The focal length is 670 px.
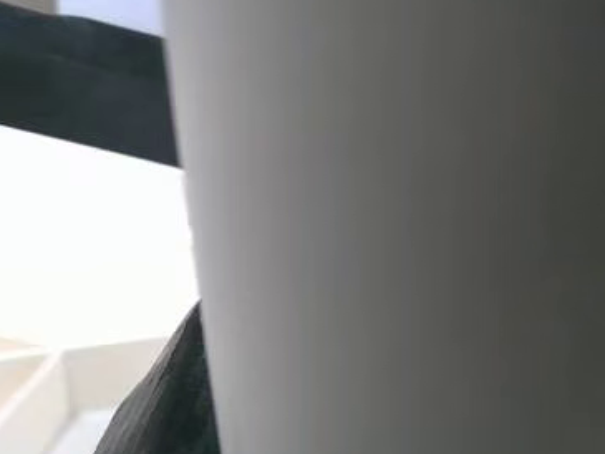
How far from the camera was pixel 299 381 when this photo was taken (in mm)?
62

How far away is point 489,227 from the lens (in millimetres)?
50

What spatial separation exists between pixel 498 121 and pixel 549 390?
23 mm

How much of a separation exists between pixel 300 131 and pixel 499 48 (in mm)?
17

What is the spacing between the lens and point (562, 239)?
0.160ft

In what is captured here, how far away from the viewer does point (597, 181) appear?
4.7cm

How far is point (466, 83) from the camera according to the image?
0.05 metres

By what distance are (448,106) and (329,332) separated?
0.02m

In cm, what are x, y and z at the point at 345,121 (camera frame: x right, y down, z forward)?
(0.3, -0.8, 5.1)

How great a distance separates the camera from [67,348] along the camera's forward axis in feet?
0.75

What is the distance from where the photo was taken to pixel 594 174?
0.05 metres

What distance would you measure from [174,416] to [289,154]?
0.104 ft

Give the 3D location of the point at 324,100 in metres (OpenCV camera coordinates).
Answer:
(0.002, -0.010, 0.051)

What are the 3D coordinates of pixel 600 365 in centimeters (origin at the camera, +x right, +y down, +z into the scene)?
(2.4, 1.1, 5.3)

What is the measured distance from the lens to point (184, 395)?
7.2 centimetres

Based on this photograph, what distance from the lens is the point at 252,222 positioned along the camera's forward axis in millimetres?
60
